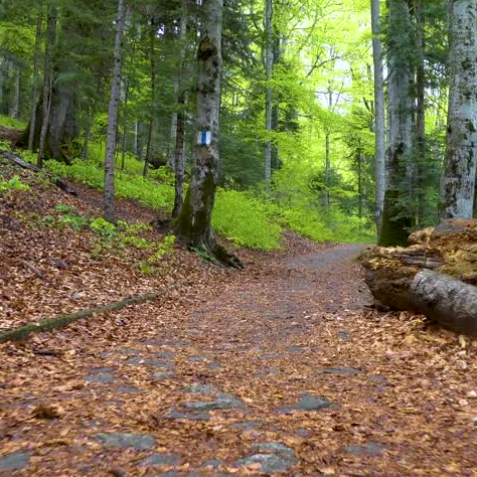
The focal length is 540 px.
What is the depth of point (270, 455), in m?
2.66
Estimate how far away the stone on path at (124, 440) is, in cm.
295.1
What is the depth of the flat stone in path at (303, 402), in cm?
355.0
